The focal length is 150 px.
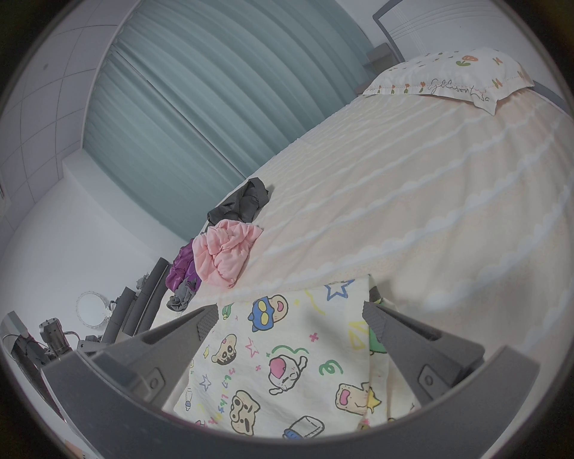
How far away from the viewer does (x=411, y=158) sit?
0.672ft

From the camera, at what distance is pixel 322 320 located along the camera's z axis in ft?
0.36

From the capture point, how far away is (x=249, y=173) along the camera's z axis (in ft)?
4.87

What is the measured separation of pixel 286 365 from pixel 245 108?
5.041 ft

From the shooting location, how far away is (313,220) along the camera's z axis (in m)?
0.29

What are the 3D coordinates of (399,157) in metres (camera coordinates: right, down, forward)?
(0.204, -0.131, 0.227)

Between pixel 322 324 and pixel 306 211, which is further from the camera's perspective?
pixel 306 211

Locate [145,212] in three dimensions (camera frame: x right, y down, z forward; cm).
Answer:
(-221.4, -26.6, 188.7)

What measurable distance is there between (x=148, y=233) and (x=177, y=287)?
7.169 feet

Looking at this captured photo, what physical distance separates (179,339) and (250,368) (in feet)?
0.43

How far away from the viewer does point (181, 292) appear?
454 mm

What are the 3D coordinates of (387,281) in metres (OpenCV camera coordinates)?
(0.103, 0.053, 0.138)

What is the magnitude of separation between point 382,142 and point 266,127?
1.19 metres

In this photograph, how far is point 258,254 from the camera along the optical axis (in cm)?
33.6

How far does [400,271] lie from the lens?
0.439 feet

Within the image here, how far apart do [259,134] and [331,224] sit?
1.32 m

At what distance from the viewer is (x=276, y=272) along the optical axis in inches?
10.24

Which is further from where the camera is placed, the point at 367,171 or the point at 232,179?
the point at 232,179

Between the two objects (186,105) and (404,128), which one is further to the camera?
(186,105)

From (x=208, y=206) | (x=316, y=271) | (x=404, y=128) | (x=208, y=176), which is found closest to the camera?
(x=316, y=271)

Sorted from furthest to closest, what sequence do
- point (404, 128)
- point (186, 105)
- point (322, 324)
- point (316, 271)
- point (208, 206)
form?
1. point (208, 206)
2. point (186, 105)
3. point (404, 128)
4. point (316, 271)
5. point (322, 324)

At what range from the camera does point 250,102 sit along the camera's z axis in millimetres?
1043

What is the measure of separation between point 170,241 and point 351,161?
2.70 m
